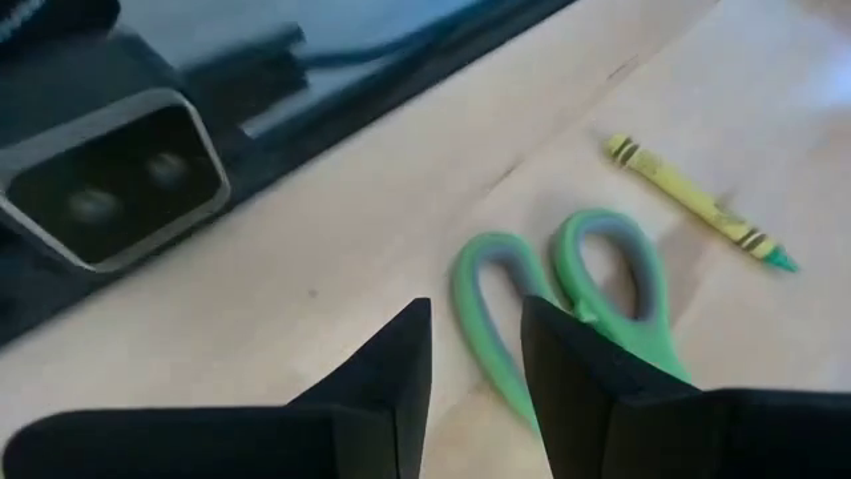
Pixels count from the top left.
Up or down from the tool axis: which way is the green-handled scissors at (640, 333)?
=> You'd move down.
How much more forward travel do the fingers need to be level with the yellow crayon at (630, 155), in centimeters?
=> About 8.9 centimeters.
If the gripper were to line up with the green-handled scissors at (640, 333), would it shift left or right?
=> For the green-handled scissors at (640, 333), it's right.
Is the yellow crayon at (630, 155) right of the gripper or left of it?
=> The answer is right.
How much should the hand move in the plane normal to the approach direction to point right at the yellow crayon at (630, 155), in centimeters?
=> Go 7.4 centimeters to the right and 2.5 centimeters up.
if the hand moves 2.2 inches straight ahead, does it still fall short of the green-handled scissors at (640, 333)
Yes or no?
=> no
